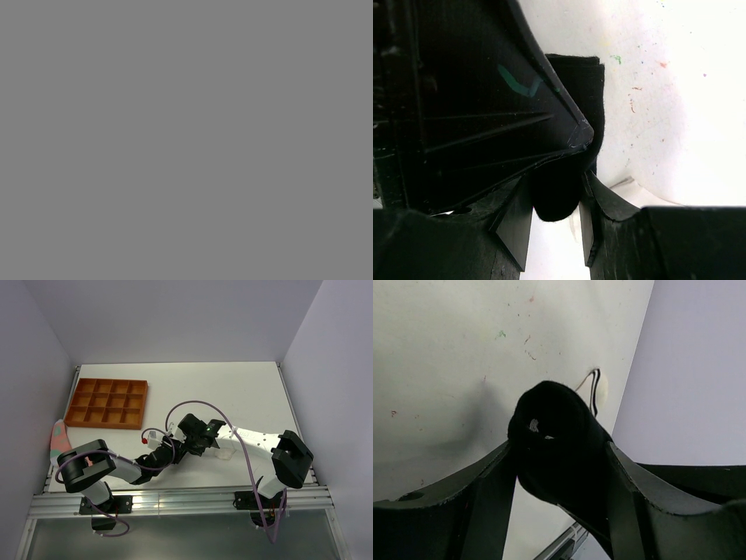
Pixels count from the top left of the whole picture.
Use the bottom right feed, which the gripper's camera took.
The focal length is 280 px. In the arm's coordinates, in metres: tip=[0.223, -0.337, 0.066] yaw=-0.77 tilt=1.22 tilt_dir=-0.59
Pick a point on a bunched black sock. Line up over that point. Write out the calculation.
Bunched black sock: pixel (557, 429)
Going straight down, the gripper lands at: (559, 445)
Offset right in the picture ≈ -0.006 m
Offset up in the picture ≈ 0.019 m
Picture right, in the arm's axes = (cos(yaw), sin(yaw)) = (cos(-0.77), sin(-0.77)) = (0.718, -0.696)
Picture up, in the arm's axes = (-sin(yaw), cos(yaw)) = (0.696, 0.718)
Move = offset right × picture right + offset up × picture up = -0.006 × (0.718, -0.696) + 0.019 × (0.696, 0.718) = (0.009, 0.018) m
Goal = tip + move = (0.223, -0.337) + (0.009, 0.018) = (0.232, -0.319) m
Distance to move = √(0.009² + 0.018²) = 0.02012 m
Lined up before moving (within 0.02 m)? 0.02012 ≥ 0.02, so no
